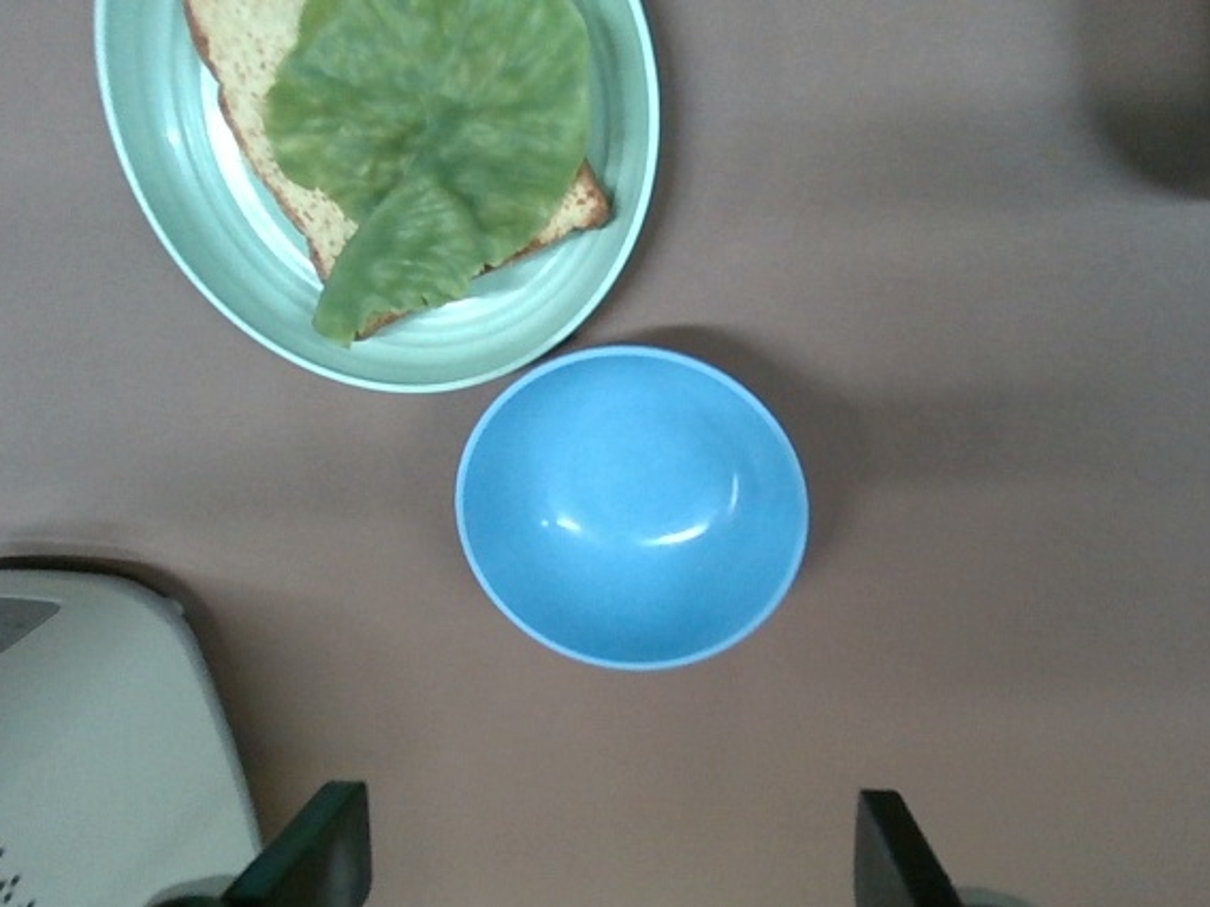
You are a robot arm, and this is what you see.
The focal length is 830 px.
Side to side, the width of the blue bowl at (x=632, y=489) is about 136 millimeters.
Seen from the camera, the blue bowl at (x=632, y=489) lies at a depth of 357 millimeters.
